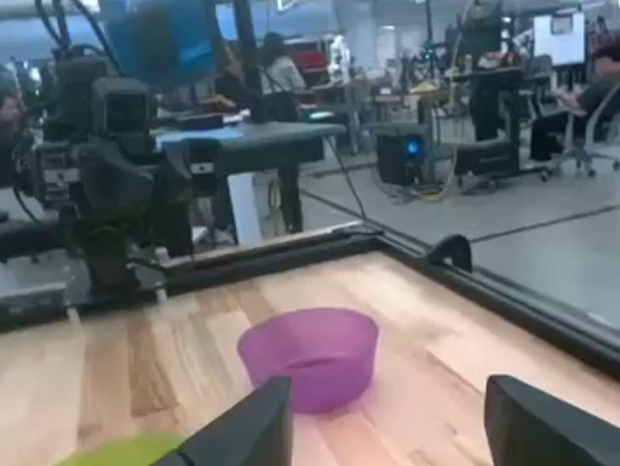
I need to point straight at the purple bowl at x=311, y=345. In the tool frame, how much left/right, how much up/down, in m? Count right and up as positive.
-0.033, -0.169

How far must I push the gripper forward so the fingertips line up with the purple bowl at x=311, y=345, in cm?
38.1

